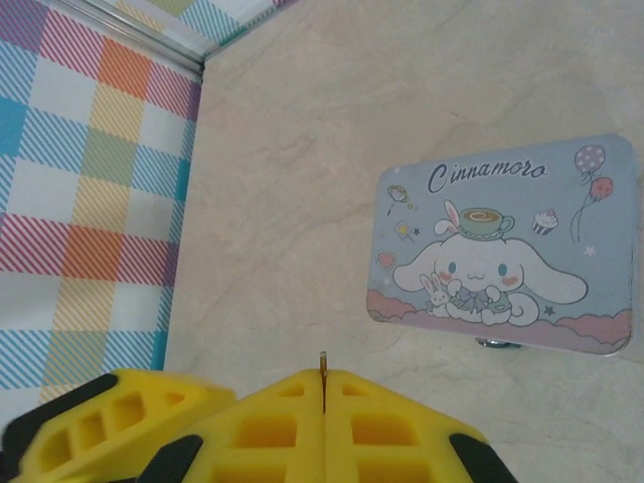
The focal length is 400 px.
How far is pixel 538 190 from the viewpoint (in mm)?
251

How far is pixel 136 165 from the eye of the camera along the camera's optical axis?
2.433 feet

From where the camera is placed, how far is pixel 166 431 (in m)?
0.13

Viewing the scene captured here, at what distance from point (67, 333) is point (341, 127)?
55.1 cm

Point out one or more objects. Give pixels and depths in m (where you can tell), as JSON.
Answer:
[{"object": "padlock", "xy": [493, 343]}, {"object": "white cartoon character", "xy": [503, 247], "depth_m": 0.260}, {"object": "beige marbled table", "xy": [302, 151], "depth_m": 0.529}]

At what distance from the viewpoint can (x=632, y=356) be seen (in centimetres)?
26.3

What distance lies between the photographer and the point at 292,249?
0.51 meters

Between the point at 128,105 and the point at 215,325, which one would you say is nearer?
the point at 215,325

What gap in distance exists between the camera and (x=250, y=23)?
27.74 inches

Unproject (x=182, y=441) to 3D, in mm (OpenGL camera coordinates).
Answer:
(-22, -32, -63)

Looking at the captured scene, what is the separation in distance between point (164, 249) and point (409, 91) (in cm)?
55.7

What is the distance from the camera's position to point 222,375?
56.6cm

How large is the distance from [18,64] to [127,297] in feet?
1.35

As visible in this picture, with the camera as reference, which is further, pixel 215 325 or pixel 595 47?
pixel 215 325

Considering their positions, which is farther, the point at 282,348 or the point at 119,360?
the point at 119,360

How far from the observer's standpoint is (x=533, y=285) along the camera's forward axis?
9.63 inches

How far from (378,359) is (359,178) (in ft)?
0.65

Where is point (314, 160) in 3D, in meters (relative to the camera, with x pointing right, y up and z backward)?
(-0.004, 0.106, -0.510)
